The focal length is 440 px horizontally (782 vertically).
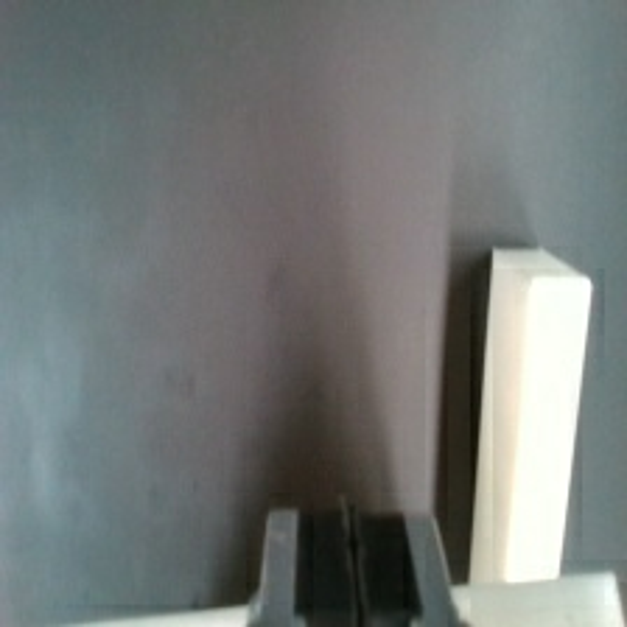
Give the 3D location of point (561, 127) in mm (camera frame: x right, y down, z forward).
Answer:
(94, -39, 171)

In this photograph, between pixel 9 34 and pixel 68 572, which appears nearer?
pixel 9 34

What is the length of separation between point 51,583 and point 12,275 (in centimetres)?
7.3

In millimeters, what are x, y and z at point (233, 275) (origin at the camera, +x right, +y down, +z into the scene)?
(-32, -7, 169)

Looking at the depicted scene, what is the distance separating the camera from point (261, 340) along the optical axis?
0.173 meters

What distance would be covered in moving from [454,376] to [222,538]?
0.104 meters

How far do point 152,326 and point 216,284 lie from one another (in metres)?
0.026

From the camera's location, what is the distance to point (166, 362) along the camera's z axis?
0.562 feet

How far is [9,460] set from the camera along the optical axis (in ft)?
0.564

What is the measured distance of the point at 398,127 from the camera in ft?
0.543

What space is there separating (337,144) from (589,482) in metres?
0.141

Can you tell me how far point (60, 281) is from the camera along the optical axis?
0.535 ft

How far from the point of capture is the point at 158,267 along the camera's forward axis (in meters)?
0.166

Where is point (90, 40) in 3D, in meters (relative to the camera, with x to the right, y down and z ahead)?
(-0.078, -0.051, 0.152)

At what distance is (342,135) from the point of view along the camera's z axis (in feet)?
0.538

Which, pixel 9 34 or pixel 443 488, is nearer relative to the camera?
pixel 9 34

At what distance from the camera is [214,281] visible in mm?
168

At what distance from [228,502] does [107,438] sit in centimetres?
4.9

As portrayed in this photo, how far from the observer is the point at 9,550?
6.99 inches

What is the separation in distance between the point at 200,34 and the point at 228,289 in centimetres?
5.2
